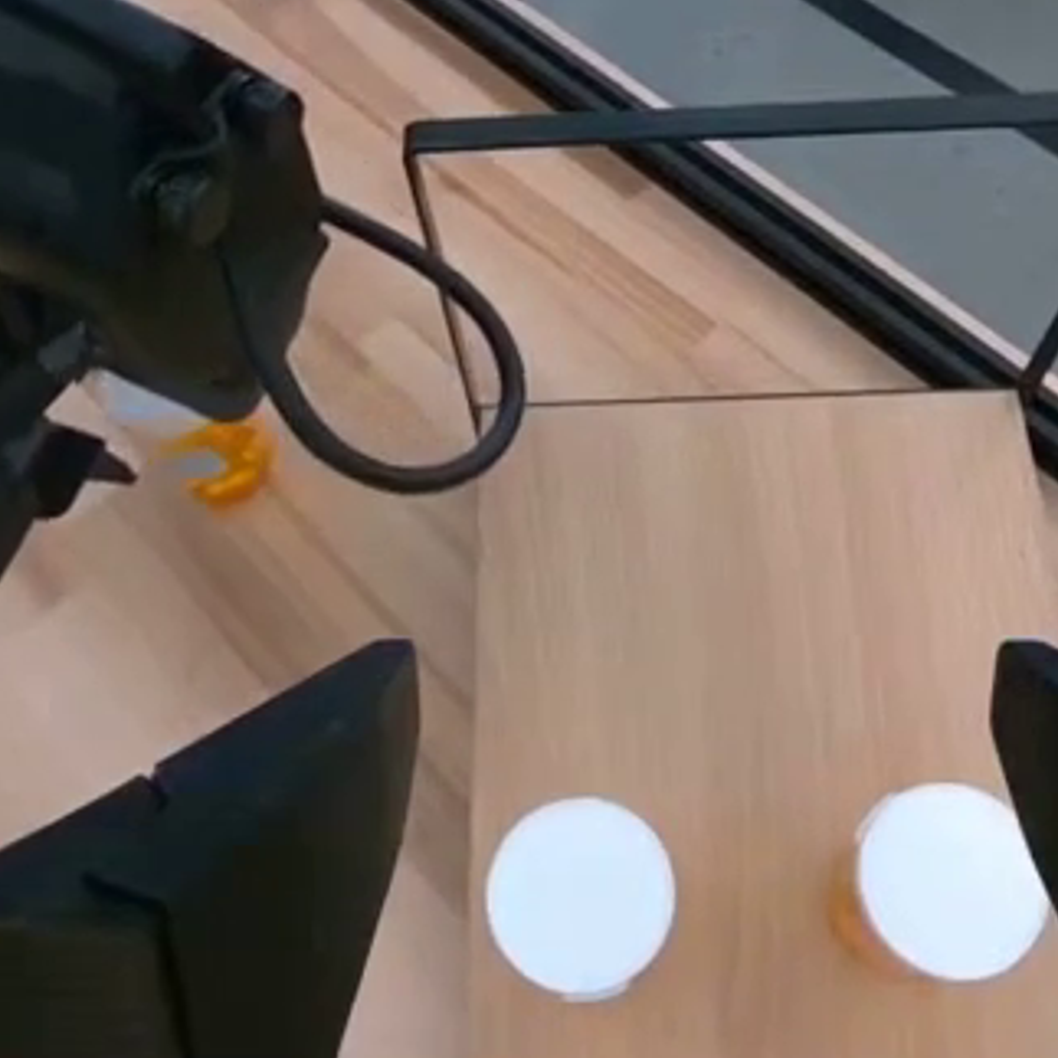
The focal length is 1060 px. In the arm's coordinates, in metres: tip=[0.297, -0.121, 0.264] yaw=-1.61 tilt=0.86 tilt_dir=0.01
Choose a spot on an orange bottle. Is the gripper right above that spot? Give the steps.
Orange bottle: at (227, 466)
Going straight down, the gripper lands at: (698, 933)
Gap right in the picture ~ -0.185 m
Gap up in the picture ~ 0.180 m
Picture right, in the arm's axes = (cos(yaw), sin(yaw)) = (cos(-1.61), sin(-1.61)) = (-0.039, -0.999)
Picture up, in the arm's axes = (-sin(yaw), cos(yaw)) = (0.999, -0.039)
Move = gap right * picture right + gap up * picture up = -0.185 * (-0.039, -0.999) + 0.180 * (0.999, -0.039) = (0.187, 0.178) m
Goal = tip + move = (0.297, -0.121) + (0.187, 0.178) = (0.484, 0.057) m
Length of the move = sqrt(0.187**2 + 0.178**2) = 0.258 m
Lined up (within 0.02 m)? 0.258 >= 0.02, so no
